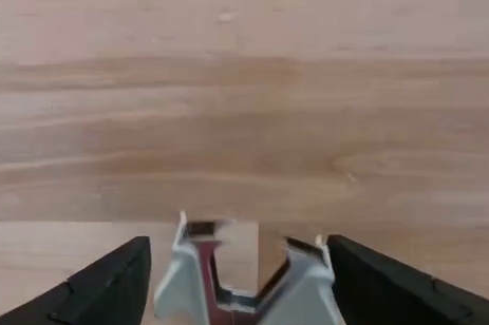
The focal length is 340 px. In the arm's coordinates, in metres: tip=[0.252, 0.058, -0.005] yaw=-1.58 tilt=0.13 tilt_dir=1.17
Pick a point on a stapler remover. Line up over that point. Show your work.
Stapler remover: pixel (233, 294)
Spot straight below the gripper: (243, 231)
Offset right in the image ≈ -0.003 m
Offset up in the image ≈ -0.022 m
Image right, in the arm's axes = (cos(yaw), sin(yaw)) = (cos(-1.58), sin(-1.58)) = (-0.009, -1.000)
Image up, in the arm's axes = (-sin(yaw), cos(yaw)) = (1.000, -0.009)
Move = offset right · image right + offset up · image up = -0.003 · (-0.009, -1.000) + (-0.022) · (1.000, -0.009) = (-0.022, 0.003) m
Target = tip + move = (0.252, 0.058) + (-0.022, 0.003) = (0.230, 0.061) m
Distance to move = √((-0.022)² + 0.003²) = 0.022 m
Lined up before moving (within 0.02 m)? 0.022 ≥ 0.02, so no
